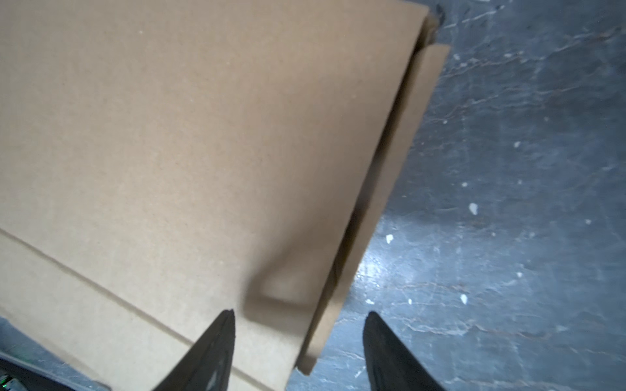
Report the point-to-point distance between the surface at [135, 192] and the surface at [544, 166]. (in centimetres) About 21.1 centimeters, straight-line.
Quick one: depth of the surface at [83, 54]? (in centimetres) Roughly 10.4 centimeters.
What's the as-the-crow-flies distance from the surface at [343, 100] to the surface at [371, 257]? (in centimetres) About 11.0 centimeters apart.
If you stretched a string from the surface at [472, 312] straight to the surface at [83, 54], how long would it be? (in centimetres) Somewhere around 25.6 centimeters.
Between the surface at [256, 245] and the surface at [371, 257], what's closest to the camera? The surface at [256, 245] is nearer.
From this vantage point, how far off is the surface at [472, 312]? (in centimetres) 14.3 centimeters, roughly.
